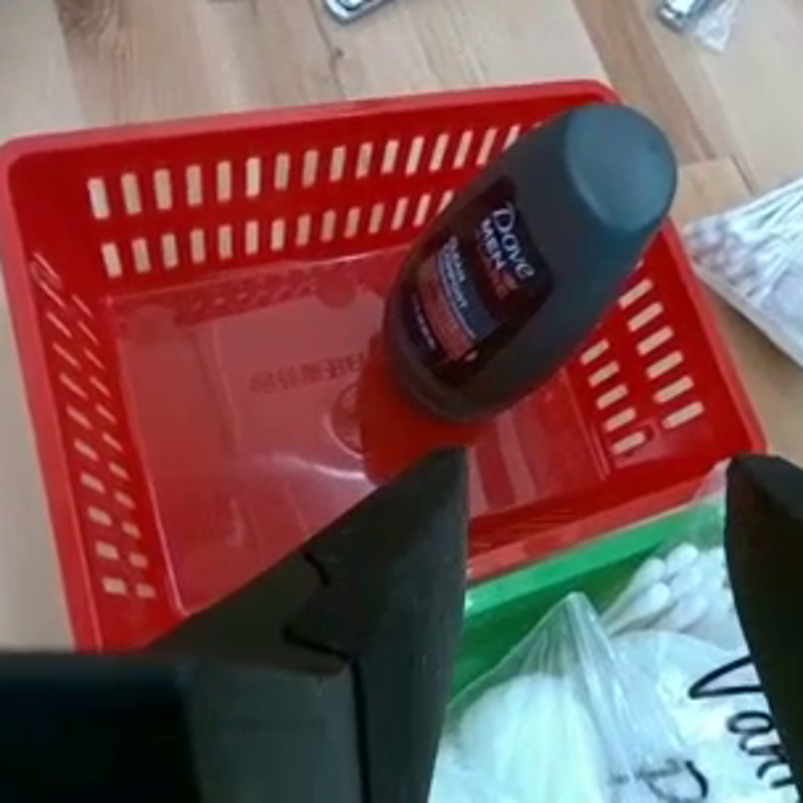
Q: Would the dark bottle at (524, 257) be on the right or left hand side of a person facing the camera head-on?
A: Left
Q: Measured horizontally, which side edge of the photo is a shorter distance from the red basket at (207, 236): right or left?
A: Left
